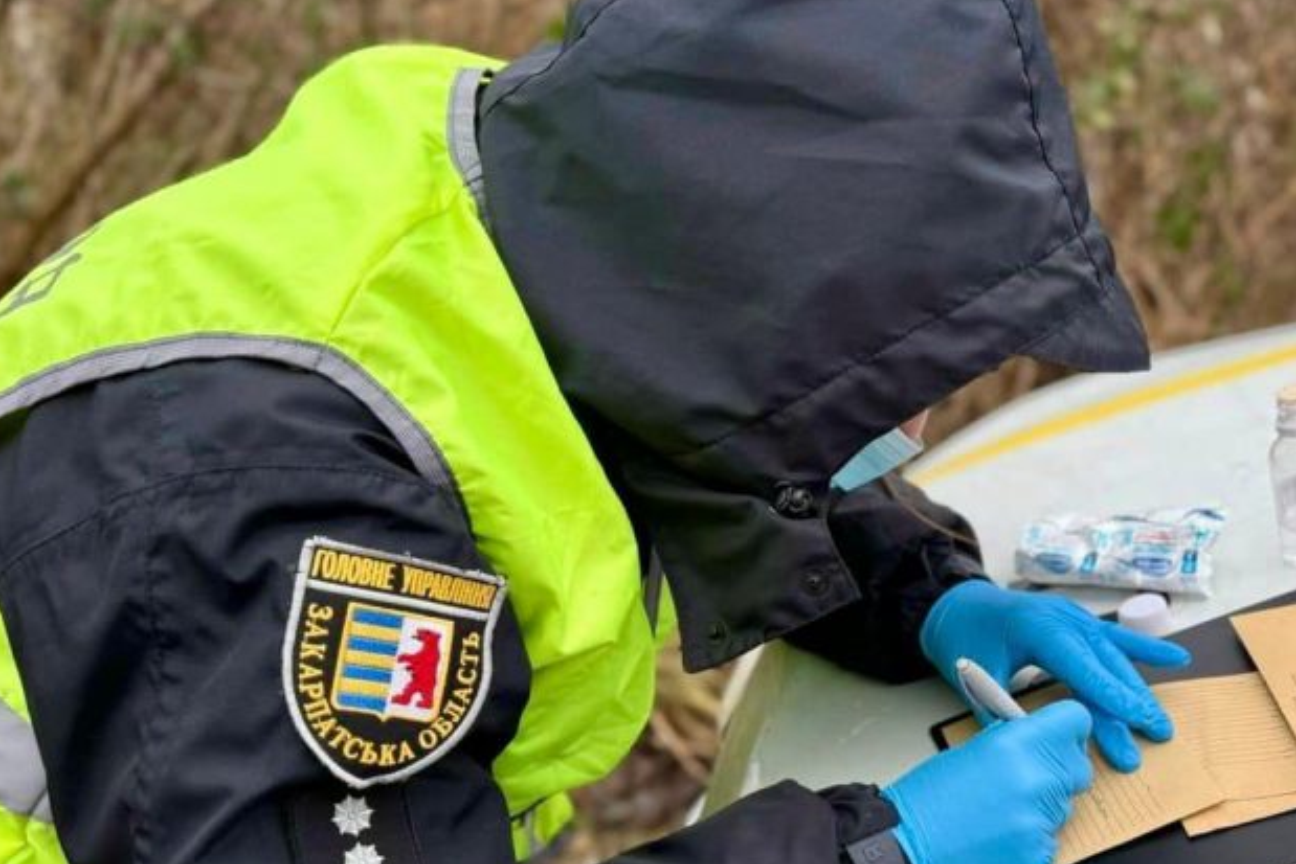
The blue latex glove at x=1060, y=653 sits 132.2 centimeters from the camera.
The vector from the blue latex glove at x=1060, y=653 to the black clipboard at x=1292, y=831 has a length of 18.0 centimeters.
The depth at the black clipboard is 120.9 centimeters.
The distance between the lens and the surface at x=264, y=557 is 104.2 centimeters.
In camera coordinates, the surface at x=767, y=339 has a depth of 111.2 centimeters.
